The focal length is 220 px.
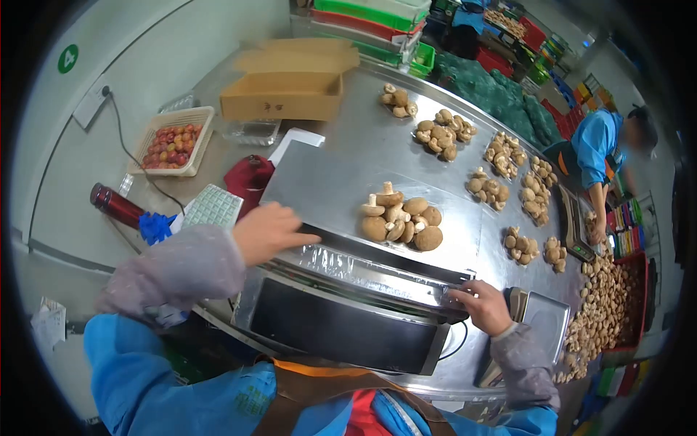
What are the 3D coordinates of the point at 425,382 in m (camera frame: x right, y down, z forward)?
(0.217, 0.492, 0.485)

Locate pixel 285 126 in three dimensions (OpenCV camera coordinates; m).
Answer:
(-0.204, -0.273, 0.645)

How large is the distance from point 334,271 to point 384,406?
0.830ft

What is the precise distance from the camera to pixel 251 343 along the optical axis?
17.15 inches

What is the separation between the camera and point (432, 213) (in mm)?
426

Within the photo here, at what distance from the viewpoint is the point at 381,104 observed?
0.74m

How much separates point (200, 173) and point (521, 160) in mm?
1250

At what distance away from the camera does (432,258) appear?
0.45 m

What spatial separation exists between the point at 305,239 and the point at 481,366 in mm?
670

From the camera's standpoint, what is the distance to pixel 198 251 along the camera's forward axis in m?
0.23

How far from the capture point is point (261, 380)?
187mm

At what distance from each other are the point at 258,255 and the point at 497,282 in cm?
69.6

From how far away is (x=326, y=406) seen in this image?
0.575ft

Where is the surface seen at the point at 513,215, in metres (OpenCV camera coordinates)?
(0.617, 0.007, 0.684)

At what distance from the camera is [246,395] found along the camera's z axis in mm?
148

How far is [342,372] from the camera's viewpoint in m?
0.27
